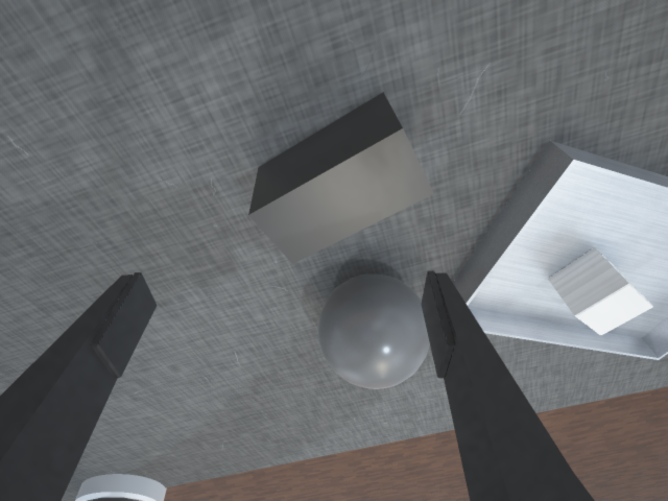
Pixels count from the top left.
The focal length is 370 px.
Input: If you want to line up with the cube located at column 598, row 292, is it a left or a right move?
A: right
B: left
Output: A: right
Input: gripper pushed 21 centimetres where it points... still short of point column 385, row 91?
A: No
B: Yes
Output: A: No
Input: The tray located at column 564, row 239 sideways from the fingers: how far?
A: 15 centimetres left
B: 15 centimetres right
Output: B: 15 centimetres right
